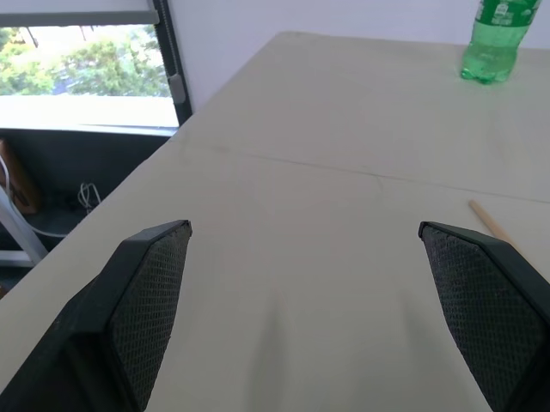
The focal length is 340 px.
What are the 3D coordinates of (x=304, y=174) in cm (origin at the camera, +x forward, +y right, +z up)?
(30.8, 2.7, 3.0)

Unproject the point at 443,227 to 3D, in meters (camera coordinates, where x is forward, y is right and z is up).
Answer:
(0.091, 0.045, -0.005)

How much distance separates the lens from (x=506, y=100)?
1.374 feet

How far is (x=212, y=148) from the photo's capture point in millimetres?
346

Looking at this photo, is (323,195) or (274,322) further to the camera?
(323,195)

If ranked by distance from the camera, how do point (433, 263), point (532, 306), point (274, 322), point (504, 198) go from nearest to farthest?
point (532, 306)
point (433, 263)
point (274, 322)
point (504, 198)

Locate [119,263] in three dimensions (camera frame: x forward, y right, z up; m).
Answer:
(0.069, -0.032, -0.011)

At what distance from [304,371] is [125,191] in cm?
21.6

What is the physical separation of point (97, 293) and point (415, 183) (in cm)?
28.0

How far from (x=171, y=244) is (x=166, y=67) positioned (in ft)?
3.586

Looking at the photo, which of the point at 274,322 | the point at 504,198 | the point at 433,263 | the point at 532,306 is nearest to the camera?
the point at 532,306

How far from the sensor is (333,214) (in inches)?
10.46

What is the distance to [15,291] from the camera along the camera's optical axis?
0.223 metres

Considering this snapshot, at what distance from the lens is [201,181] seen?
0.303 metres

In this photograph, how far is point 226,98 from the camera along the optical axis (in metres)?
0.441

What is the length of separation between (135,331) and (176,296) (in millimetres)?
26

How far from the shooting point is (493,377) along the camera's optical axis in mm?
69

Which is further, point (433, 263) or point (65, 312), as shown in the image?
point (433, 263)

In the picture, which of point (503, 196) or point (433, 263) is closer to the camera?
point (433, 263)

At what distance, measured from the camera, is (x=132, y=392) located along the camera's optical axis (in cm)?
6.4

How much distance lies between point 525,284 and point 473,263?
0.041 ft

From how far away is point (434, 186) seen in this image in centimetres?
28.8
